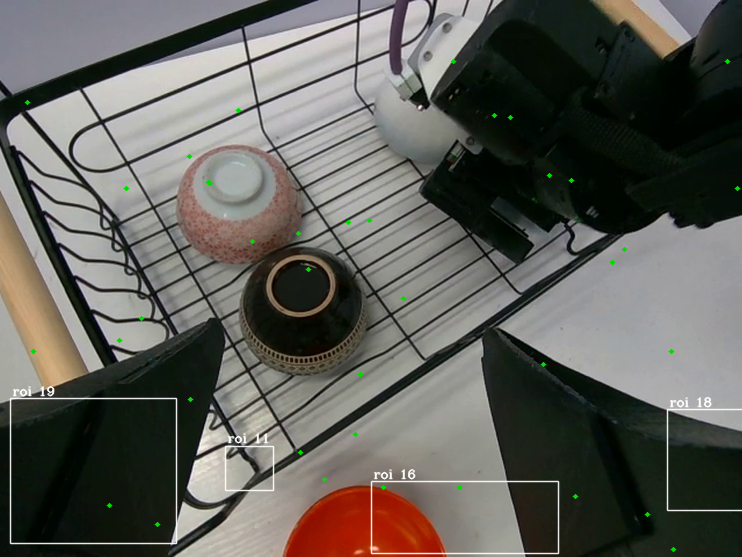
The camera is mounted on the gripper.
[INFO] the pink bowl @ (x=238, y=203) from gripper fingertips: 27.1 cm
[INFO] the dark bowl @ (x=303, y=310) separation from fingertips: 20.1 cm
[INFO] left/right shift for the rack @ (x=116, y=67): 18.4 cm to the left
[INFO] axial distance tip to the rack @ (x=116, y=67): 24.9 cm
